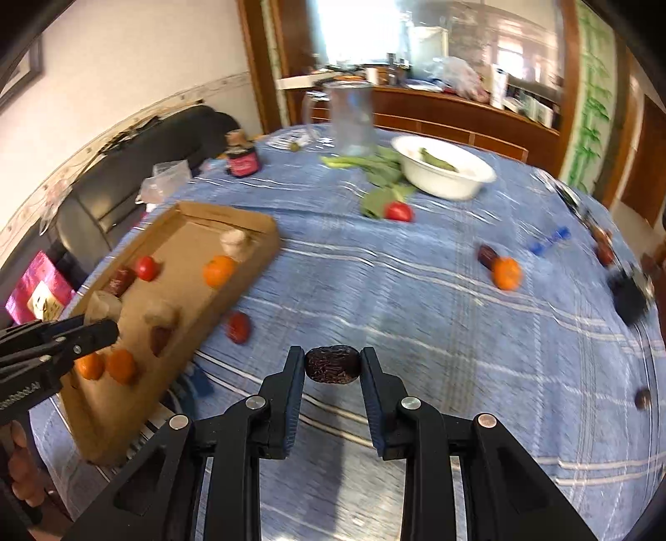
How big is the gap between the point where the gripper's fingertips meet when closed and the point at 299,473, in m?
0.090

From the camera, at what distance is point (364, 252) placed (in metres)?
0.262

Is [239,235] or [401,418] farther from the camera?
[239,235]

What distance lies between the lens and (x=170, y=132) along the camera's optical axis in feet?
2.865

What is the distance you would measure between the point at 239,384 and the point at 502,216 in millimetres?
371

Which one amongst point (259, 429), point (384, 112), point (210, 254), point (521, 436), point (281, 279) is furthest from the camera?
point (384, 112)

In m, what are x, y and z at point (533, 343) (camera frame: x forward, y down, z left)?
(0.172, 0.051, -0.185)

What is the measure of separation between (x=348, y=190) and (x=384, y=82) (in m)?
0.836

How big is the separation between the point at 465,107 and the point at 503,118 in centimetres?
13.3

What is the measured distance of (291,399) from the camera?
0.079m

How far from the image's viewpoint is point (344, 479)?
0.132 meters

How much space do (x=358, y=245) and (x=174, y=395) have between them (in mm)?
234

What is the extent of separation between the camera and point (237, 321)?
0.206 m

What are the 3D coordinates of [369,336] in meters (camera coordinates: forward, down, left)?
(0.200, 0.039, -0.033)

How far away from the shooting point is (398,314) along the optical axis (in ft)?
0.690

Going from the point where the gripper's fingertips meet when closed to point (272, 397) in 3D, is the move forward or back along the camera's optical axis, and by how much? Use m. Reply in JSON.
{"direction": "back", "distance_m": 0.052}

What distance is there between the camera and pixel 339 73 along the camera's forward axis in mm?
885

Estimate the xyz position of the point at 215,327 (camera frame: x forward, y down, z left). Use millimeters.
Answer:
(217, 37, 104)

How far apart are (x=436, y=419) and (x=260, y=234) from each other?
0.259 m

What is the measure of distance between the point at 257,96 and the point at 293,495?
1.643 metres

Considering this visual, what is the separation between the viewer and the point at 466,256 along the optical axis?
24.6 cm

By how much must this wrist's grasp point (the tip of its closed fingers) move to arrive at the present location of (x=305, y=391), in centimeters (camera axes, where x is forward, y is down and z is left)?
(4.6, 4.0, 1.8)

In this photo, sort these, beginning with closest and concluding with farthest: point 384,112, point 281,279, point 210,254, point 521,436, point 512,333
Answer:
point 521,436 < point 512,333 < point 281,279 < point 210,254 < point 384,112

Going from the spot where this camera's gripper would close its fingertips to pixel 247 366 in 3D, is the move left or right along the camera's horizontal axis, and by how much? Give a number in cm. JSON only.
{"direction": "left", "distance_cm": 6.6}

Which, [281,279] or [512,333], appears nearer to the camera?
[512,333]

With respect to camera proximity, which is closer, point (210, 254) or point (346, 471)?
point (346, 471)

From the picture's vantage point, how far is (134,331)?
0.219m
